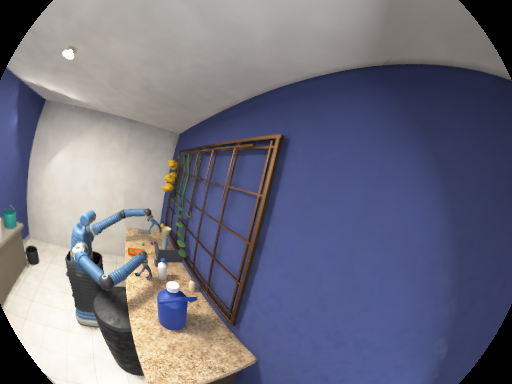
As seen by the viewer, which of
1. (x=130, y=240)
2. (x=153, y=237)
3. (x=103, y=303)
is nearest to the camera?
(x=103, y=303)

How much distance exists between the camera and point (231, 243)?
1.10 meters

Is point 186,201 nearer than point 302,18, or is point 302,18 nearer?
point 302,18

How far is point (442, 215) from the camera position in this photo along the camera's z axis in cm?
30.0

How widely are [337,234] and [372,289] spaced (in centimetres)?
26.7

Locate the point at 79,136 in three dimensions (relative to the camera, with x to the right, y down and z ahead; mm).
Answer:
(-3140, -987, 1678)

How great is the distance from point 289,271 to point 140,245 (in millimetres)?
1990

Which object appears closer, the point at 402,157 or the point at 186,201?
the point at 402,157

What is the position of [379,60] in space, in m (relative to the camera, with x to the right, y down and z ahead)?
(0.579, -0.616, 0.461)

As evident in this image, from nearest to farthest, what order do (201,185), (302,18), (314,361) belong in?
1. (302,18)
2. (314,361)
3. (201,185)

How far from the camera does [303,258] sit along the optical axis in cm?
69.0

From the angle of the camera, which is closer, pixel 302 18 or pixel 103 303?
pixel 302 18

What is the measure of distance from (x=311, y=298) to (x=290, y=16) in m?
1.21

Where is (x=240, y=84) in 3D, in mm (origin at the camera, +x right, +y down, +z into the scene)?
(-114, -794, 1065)

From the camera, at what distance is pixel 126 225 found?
2.56 metres

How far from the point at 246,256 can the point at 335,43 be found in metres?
1.24

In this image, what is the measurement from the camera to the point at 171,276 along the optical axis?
141.8 centimetres

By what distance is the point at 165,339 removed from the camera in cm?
66.6

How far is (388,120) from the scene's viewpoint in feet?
1.59

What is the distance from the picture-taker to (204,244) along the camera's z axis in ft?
4.56

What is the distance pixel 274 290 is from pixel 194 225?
3.688ft

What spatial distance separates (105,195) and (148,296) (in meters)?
2.38

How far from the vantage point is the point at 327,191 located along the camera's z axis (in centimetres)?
66.6
